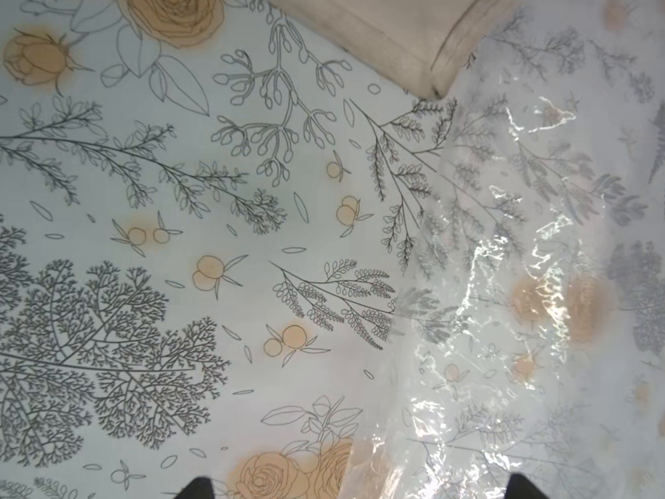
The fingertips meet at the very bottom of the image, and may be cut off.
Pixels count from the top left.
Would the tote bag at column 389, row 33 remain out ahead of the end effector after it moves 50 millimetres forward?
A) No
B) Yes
B
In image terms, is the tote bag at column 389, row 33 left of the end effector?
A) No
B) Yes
A
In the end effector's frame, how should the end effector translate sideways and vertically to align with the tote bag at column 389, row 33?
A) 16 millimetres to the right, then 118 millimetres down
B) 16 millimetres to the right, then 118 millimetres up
B
